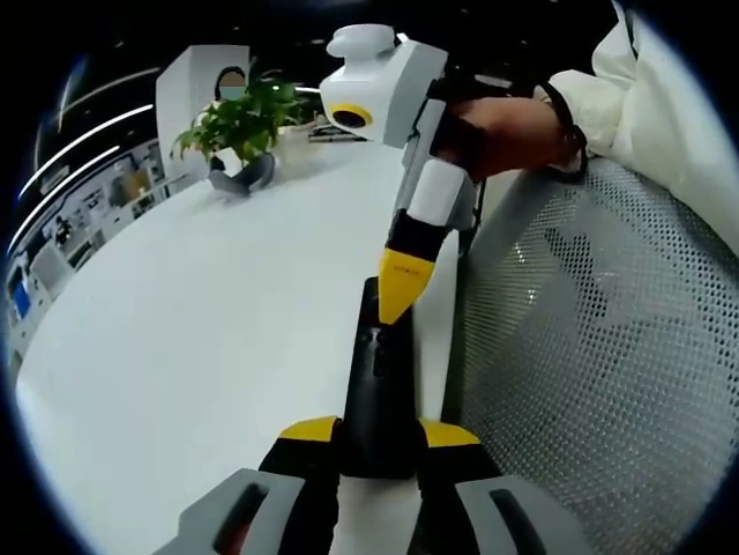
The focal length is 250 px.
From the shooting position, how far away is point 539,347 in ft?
0.40

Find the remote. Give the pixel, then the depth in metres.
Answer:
(377, 393), 0.126 metres

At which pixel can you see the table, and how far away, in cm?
(196, 347), 16.2 cm

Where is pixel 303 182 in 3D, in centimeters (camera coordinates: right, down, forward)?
(-18.5, -27.0, 50.8)

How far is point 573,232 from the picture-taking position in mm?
120

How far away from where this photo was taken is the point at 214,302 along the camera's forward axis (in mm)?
204

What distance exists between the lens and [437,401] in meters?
0.13

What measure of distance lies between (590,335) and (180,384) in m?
0.27

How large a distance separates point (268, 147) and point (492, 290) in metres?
0.60

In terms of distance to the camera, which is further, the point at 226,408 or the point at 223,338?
the point at 223,338

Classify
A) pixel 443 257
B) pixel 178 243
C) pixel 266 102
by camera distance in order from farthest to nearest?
pixel 266 102 > pixel 178 243 > pixel 443 257

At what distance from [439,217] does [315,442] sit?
0.11 metres

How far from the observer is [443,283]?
214 millimetres

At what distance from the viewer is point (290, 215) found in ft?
1.15

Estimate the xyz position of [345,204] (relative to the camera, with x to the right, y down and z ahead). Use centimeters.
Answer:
(-5.9, -15.2, 37.8)

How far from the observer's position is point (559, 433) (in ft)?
0.28

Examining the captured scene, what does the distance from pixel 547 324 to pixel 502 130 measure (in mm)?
124

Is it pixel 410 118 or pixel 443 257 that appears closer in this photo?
pixel 410 118

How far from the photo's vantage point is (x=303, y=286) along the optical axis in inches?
8.67
